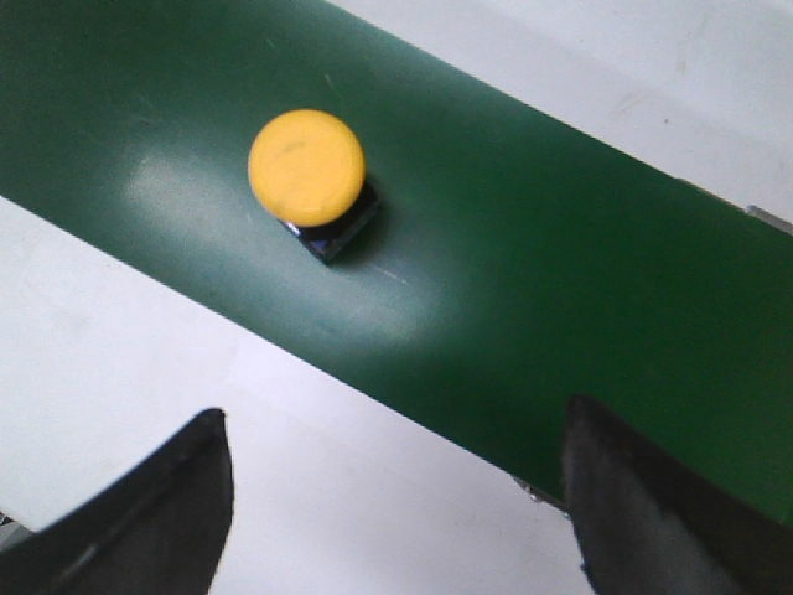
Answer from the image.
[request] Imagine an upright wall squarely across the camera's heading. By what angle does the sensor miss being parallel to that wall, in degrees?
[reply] 85
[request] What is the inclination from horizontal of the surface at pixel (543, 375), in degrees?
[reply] 1
